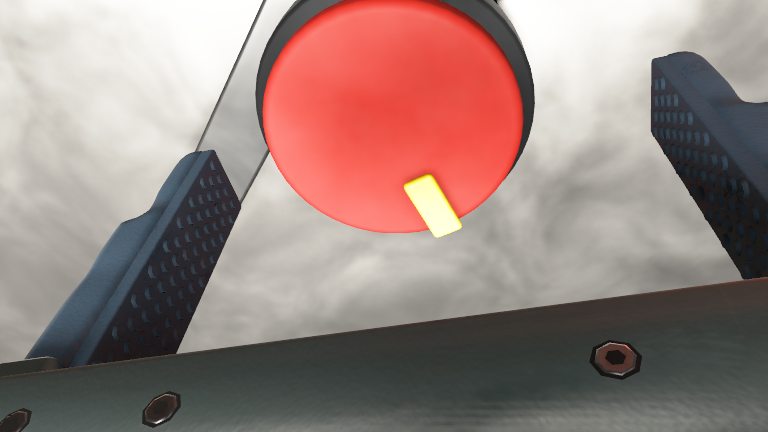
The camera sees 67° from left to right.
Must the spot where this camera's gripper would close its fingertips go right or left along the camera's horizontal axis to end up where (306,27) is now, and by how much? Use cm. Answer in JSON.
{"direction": "left", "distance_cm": 3.7}

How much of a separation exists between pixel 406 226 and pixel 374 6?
9.2 centimetres

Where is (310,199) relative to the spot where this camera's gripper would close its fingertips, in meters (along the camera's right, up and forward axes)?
(-0.041, -0.013, 0.091)

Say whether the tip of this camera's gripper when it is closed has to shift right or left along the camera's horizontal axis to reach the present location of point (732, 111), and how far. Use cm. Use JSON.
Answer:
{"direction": "right", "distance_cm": 5.4}

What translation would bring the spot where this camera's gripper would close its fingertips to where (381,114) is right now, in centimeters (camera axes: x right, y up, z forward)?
(-1.1, 1.8, 6.5)

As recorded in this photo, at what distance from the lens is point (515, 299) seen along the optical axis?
12.38 inches

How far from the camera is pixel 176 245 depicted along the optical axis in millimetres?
131

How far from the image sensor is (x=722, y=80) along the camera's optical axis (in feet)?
0.388

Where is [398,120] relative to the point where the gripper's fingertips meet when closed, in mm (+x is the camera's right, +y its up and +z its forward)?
(-5, 16, 66)

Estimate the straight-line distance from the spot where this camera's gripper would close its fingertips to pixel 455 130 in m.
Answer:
0.070

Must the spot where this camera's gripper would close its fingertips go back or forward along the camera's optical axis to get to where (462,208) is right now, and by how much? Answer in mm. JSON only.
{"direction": "forward", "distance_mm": 88}

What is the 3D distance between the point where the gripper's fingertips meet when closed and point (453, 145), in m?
0.073

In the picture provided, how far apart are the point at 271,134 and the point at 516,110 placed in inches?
3.67

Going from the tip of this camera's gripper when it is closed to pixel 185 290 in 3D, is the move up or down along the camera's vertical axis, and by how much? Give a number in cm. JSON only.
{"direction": "down", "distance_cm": 3.7}

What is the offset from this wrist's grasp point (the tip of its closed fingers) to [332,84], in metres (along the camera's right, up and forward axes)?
(-0.029, 0.028, 0.059)

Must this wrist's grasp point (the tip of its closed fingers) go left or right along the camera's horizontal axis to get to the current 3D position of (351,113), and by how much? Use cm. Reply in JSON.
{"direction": "left", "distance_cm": 2.3}

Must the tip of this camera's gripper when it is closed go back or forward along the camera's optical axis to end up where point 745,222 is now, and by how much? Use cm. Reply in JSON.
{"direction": "back", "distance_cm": 5.4}

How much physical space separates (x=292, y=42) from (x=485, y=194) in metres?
0.095

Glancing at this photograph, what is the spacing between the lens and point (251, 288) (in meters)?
0.323

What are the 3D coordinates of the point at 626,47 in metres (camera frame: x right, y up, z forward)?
(0.096, 0.067, 0.229)
